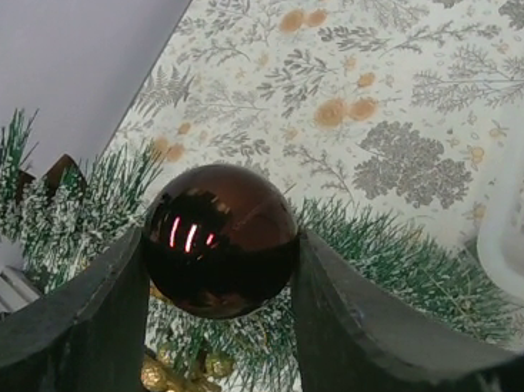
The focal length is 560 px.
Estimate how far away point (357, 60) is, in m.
0.66
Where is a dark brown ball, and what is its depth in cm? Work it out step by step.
Location: (222, 237)
Endpoints: (143, 241), (299, 241)
Span in pixels = 299 − 143 = 156 px
Actual span ≈ 3.5 cm
Distance = focal length × actual span / span in pixels = 560 × 3.5 / 156 = 12.6 cm
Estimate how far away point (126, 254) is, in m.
0.12
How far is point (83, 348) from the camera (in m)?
0.07
